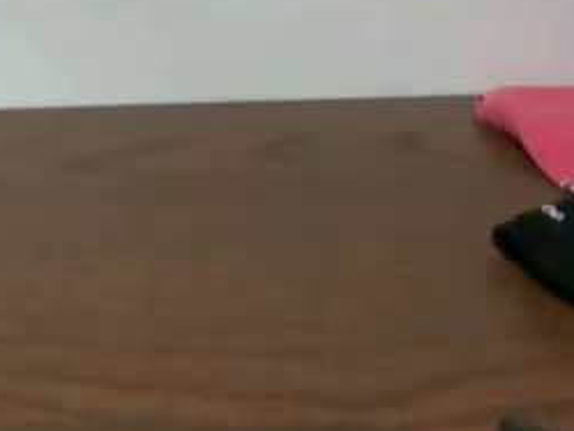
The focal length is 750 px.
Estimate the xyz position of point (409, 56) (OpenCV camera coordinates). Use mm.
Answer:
(88, -120, 599)

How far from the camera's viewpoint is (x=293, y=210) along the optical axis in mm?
471

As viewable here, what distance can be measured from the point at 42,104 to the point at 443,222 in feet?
1.097

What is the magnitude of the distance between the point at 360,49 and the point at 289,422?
0.346 meters

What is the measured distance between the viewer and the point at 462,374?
356 mm

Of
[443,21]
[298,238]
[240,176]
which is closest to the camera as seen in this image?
[298,238]

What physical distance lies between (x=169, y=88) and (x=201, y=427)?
34.5 centimetres

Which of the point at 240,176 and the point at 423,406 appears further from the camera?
the point at 240,176

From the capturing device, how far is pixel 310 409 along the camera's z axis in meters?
0.332

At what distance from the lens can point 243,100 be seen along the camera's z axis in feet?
1.993

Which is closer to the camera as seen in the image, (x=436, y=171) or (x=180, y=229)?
(x=180, y=229)

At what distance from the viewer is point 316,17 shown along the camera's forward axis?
57.6cm

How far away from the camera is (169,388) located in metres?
0.336

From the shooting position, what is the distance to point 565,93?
596mm

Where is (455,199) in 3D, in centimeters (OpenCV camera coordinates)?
(9.7, -1.0, 48.6)

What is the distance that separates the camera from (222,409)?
32.8 centimetres

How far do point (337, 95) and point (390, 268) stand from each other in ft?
0.738

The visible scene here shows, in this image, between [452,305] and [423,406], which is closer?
[423,406]

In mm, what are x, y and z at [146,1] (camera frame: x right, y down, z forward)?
(-106, -163, 560)

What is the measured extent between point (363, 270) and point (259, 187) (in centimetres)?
10.4

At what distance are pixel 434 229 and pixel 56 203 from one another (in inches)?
9.05

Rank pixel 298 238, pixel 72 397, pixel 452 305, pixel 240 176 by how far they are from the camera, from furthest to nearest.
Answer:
pixel 240 176, pixel 298 238, pixel 452 305, pixel 72 397

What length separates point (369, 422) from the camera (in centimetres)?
32.8
